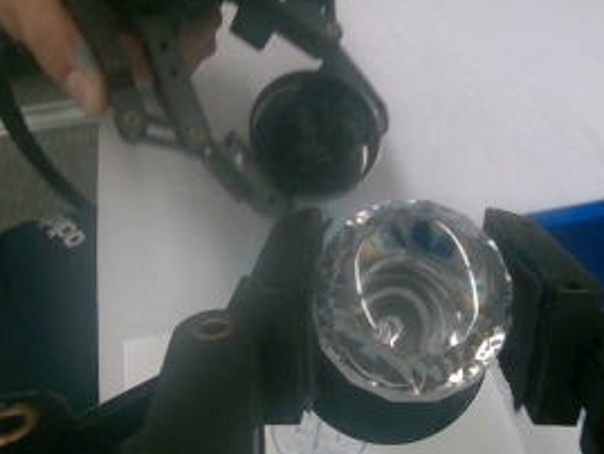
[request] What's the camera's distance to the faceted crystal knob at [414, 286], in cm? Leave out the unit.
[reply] 8.6
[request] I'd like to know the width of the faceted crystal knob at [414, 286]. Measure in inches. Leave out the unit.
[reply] 1.3
